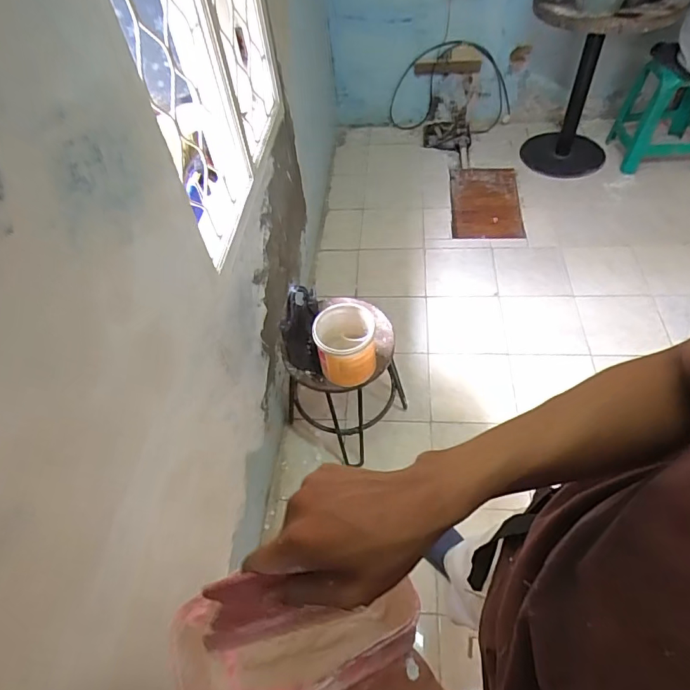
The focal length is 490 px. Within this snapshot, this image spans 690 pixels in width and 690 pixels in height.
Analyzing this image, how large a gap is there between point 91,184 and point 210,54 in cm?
68.3

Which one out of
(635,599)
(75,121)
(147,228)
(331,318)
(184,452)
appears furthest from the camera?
(331,318)

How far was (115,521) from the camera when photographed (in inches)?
32.83

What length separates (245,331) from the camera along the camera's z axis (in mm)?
1381

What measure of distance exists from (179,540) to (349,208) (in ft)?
6.08

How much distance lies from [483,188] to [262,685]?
2641 mm

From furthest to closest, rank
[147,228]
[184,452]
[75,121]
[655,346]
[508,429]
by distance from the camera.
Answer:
[655,346]
[184,452]
[147,228]
[75,121]
[508,429]

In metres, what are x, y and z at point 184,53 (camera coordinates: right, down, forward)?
(-0.373, -0.679, 1.135)

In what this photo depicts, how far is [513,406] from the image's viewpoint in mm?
1763

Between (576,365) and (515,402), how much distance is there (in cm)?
30.4

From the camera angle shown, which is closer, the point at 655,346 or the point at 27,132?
the point at 27,132

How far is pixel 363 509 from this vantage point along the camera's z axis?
12.26 inches

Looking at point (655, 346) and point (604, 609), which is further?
point (655, 346)

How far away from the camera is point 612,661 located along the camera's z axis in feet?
1.01

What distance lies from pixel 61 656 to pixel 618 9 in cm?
279.9

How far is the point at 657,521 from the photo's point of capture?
303 millimetres

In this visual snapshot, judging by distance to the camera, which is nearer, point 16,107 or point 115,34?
point 16,107

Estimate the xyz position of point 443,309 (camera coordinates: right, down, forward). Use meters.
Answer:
(0.411, -0.149, 2.031)

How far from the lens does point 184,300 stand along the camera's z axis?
1018 millimetres

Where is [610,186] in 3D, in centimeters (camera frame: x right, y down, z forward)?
(137.9, -82.5, 253.2)

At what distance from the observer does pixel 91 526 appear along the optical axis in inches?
31.19

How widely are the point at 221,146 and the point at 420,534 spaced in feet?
4.08

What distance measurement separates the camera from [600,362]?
187.4 cm
